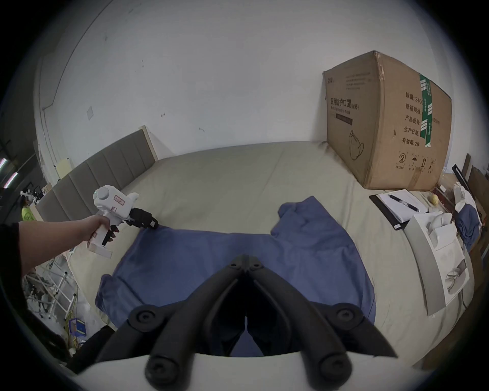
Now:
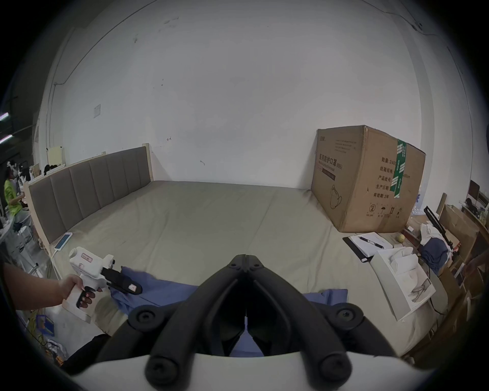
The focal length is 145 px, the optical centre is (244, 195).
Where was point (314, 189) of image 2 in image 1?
[330, 140]
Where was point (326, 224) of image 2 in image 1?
[348, 179]
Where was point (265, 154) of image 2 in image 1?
[267, 107]
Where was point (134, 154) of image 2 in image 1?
[132, 140]
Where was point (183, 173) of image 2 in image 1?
[185, 146]
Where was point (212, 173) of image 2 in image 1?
[214, 139]
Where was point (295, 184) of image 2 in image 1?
[308, 137]
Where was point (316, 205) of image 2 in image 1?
[334, 157]
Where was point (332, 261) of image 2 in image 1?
[358, 229]
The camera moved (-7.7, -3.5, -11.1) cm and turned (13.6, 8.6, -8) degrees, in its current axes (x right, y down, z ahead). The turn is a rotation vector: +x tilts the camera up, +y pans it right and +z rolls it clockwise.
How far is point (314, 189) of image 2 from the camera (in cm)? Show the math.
In image 1: (330, 140)
Lens distortion: too large to triangulate
Estimated depth ≈ 104.2 cm
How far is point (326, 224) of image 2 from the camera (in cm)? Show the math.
In image 1: (348, 179)
Lens distortion: too large to triangulate
Estimated depth ≈ 64.2 cm
